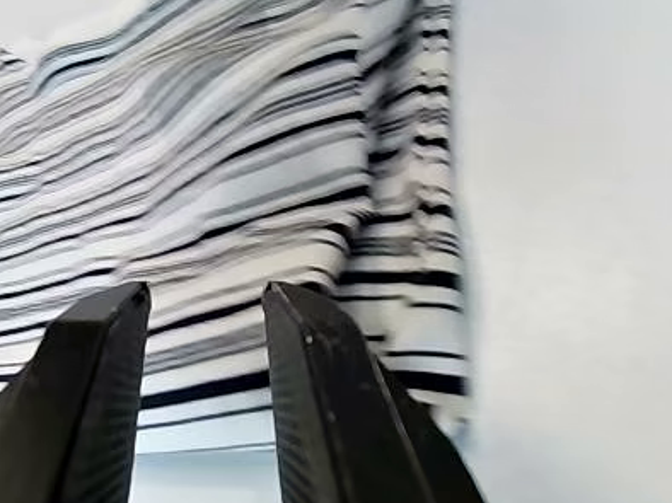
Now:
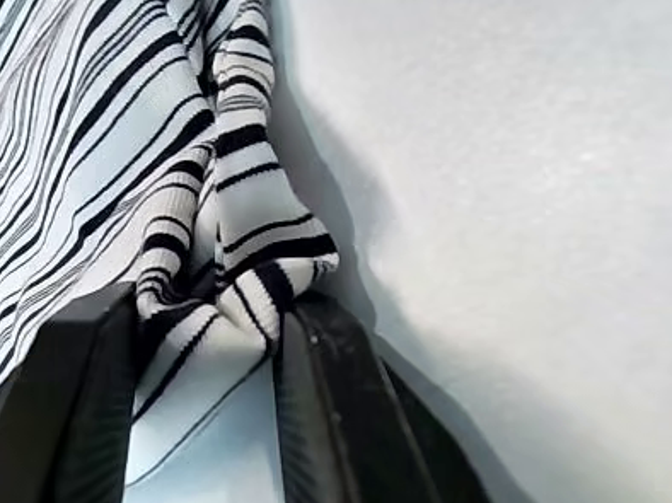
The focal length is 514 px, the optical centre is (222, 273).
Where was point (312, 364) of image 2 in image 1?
on the gripper
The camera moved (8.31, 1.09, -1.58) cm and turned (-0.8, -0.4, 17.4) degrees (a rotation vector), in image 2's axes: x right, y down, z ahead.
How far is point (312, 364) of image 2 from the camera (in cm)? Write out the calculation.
Match in image 1: it moves with the camera, so can't triangulate
Estimated depth ≈ 6.8 cm
